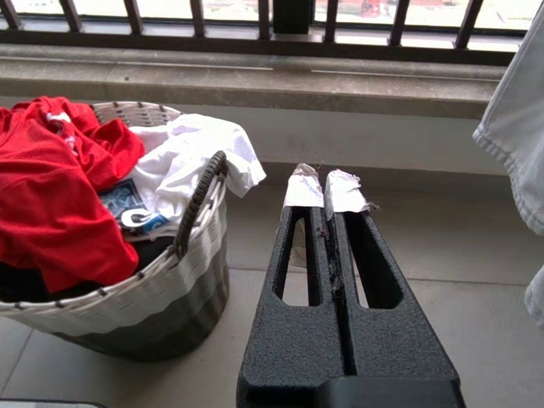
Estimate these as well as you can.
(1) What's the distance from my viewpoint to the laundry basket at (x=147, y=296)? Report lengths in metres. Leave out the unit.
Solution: 0.487
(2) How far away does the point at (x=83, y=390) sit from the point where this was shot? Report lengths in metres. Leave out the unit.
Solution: 0.708
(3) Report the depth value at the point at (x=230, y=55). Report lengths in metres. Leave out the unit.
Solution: 0.822
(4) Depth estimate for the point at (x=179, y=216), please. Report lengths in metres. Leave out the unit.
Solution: 0.506
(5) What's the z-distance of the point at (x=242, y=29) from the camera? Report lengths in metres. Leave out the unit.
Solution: 0.819
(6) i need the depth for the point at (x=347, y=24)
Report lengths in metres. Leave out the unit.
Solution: 0.804
